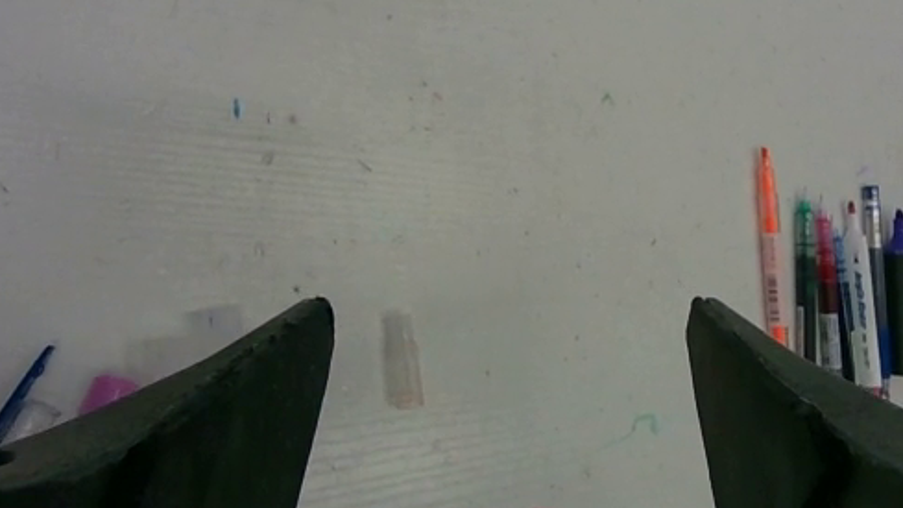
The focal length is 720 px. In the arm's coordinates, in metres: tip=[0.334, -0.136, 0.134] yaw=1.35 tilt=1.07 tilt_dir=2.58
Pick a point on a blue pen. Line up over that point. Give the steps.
Blue pen: at (8, 414)
Spot straight below the gripper: (342, 299)
Gap right in the picture ≈ -0.092 m
Gap up in the picture ≈ -0.032 m
Picture right, in the arm's axes = (cos(yaw), sin(yaw)) = (cos(1.35), sin(1.35)) = (0.219, 0.976)
Picture up, in the arm's axes = (-sin(yaw), cos(yaw)) = (-0.976, 0.219)
Move = gap right * picture right + gap up * picture up = -0.092 * (0.219, 0.976) + (-0.032) * (-0.976, 0.219) = (0.011, -0.097) m
New position = tip + move = (0.334, -0.136) + (0.011, -0.097) = (0.345, -0.233) m
Distance to move = sqrt(0.011^2 + (-0.097)^2) = 0.098 m
Lined up before moving (within 0.02 m)? 0.098 >= 0.02, so no
